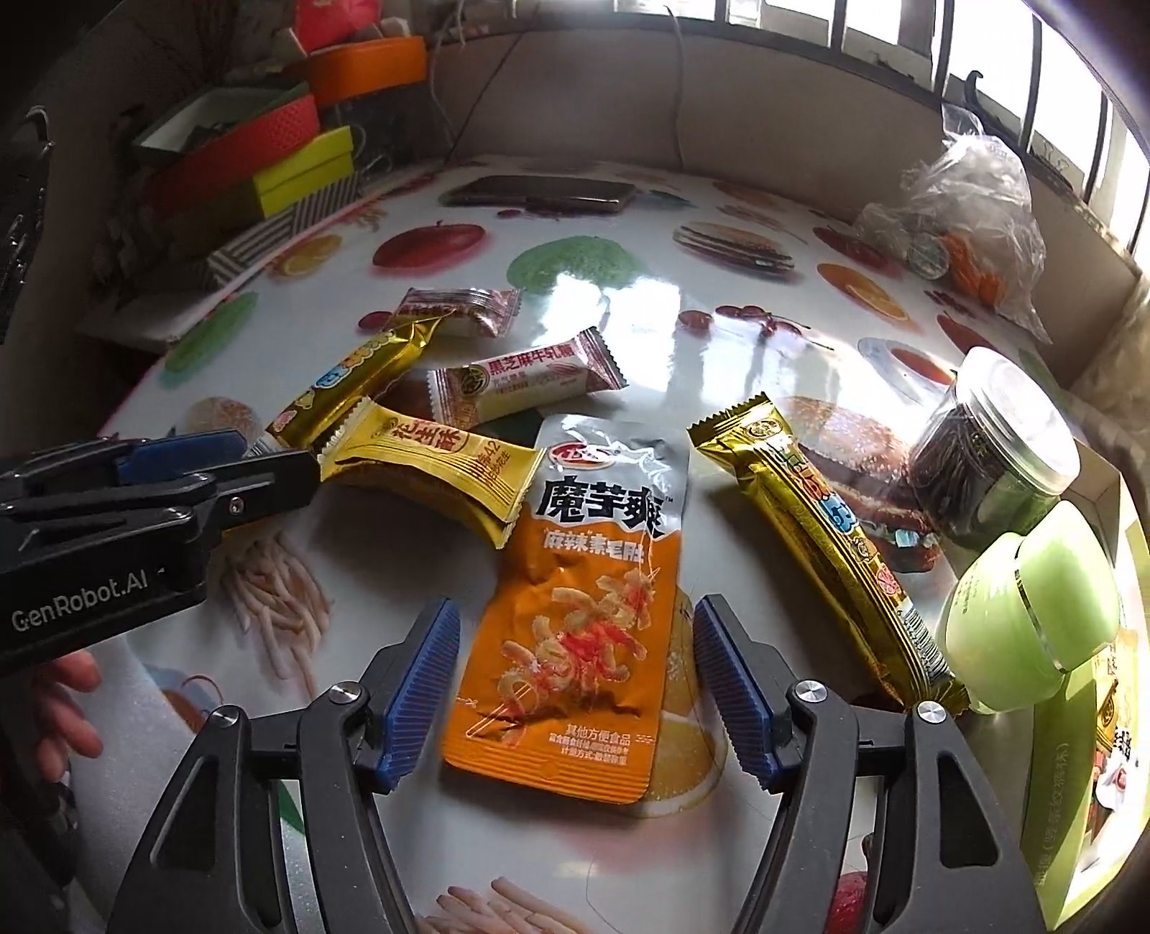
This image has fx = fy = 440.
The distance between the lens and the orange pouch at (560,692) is 0.10 meters.
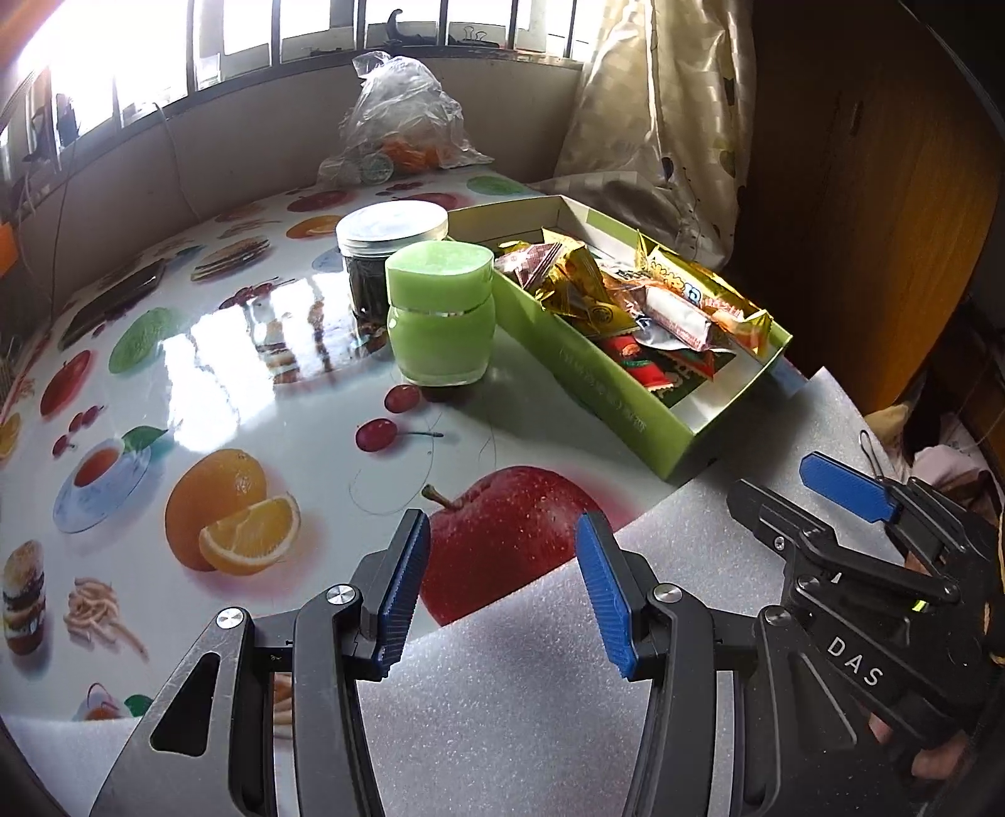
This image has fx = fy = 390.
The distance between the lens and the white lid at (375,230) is 0.20 meters.
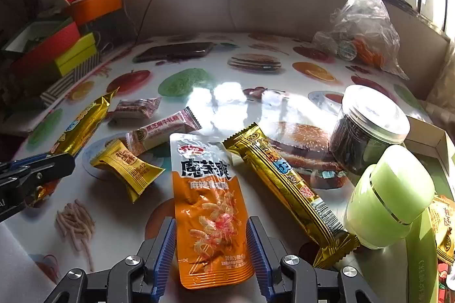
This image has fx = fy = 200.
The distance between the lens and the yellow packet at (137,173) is 0.15 meters.
